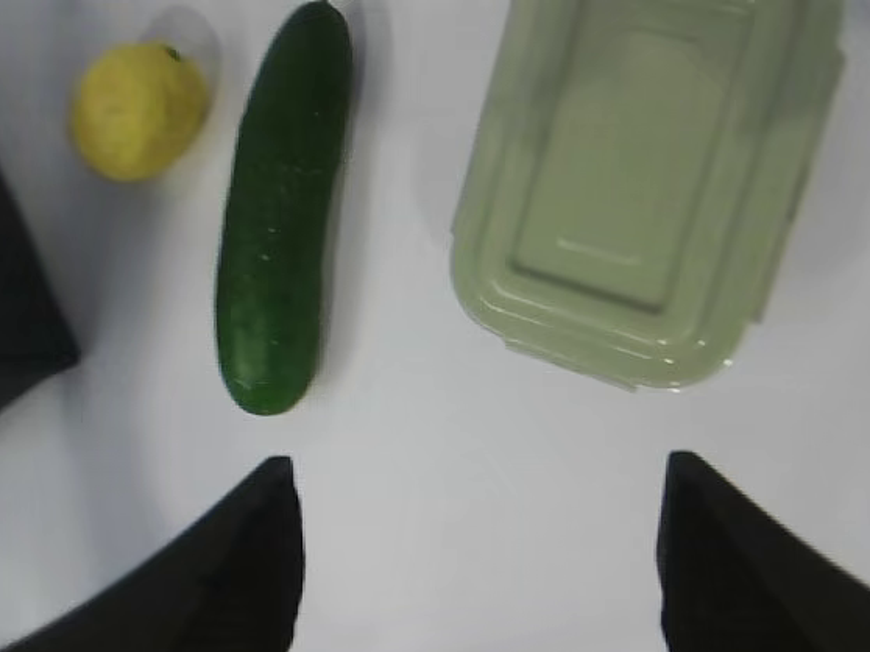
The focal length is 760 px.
Suppose a robot must pull the cucumber at (295, 124), not push it, so it lines up with the image centre. Which side of the cucumber at (295, 124) should the gripper hold, left or right?
Answer:
right
To pan the camera from the cucumber at (295, 124) toward the lemon at (142, 100), which way should it turn, right or left?
Answer:
left
Which way should the lemon at (142, 100) slide to get closer to the centre of the photo, right or left?
Answer:
right
